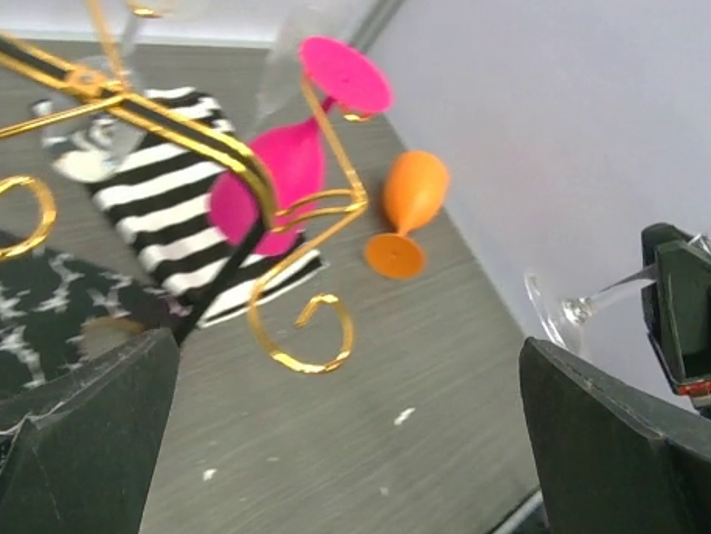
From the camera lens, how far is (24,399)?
97 mm

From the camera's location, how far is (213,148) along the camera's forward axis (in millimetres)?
336

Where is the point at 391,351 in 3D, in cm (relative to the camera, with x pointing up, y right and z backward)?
(-10.0, 4.3, -71.5)

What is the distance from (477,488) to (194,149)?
0.514 m

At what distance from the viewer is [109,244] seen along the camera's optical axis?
58.9 centimetres

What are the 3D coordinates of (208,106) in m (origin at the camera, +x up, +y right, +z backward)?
(0.196, -0.179, -0.745)

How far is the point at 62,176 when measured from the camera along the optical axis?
60.0 cm

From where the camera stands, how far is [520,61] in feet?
2.788

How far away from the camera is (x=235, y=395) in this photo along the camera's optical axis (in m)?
0.577

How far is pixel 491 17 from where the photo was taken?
869mm

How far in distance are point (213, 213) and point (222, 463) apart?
0.221 m

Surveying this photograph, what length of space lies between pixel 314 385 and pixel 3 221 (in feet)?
1.086

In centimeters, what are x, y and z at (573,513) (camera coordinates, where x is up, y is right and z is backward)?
(-4.6, 4.1, -11.3)

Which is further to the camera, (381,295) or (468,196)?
(468,196)

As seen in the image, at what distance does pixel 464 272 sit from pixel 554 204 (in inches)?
6.26

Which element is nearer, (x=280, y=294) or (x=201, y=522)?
(x=201, y=522)

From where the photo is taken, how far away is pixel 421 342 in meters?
0.749

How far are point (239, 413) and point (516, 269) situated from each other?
20.42 inches

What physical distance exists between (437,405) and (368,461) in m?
0.126

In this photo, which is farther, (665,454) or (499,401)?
(499,401)

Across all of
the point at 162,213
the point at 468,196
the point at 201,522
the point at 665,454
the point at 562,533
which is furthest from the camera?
the point at 468,196

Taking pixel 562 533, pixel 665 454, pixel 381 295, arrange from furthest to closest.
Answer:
pixel 381 295 → pixel 562 533 → pixel 665 454

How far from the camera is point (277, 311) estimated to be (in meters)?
0.656
